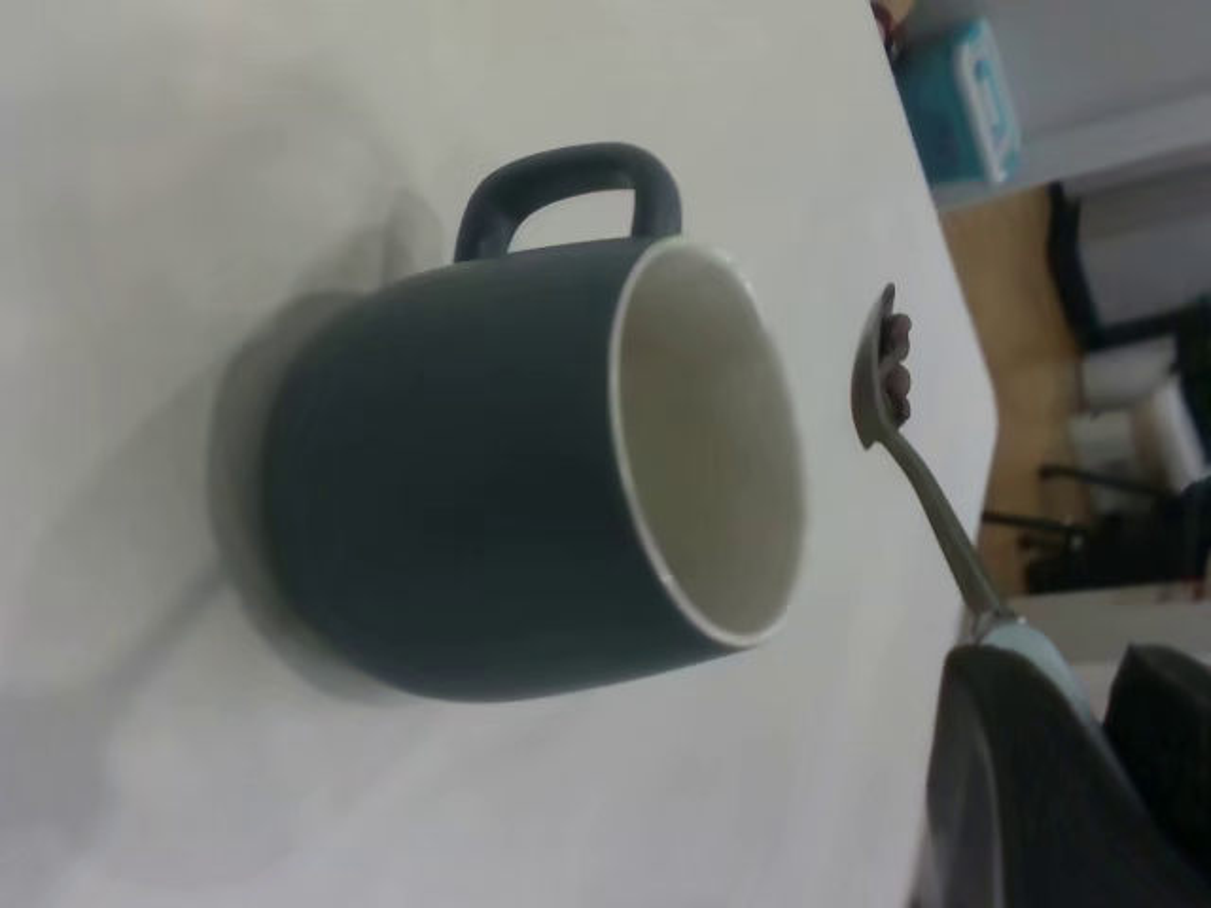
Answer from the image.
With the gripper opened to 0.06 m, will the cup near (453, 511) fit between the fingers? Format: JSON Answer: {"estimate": false}
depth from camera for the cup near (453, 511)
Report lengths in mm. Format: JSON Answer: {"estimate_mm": 202}
